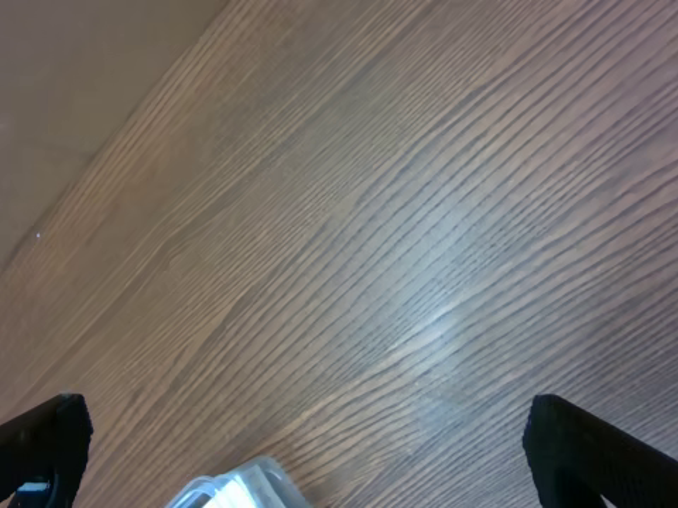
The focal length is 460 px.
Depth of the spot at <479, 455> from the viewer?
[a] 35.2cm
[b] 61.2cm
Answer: a
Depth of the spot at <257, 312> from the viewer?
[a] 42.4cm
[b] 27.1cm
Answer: a
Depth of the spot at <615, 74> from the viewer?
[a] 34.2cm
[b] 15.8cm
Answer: a
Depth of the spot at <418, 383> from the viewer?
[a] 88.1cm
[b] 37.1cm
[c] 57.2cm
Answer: b
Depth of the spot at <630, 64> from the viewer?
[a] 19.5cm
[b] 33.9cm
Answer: b
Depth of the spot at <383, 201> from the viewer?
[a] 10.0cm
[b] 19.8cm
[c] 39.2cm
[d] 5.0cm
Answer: c
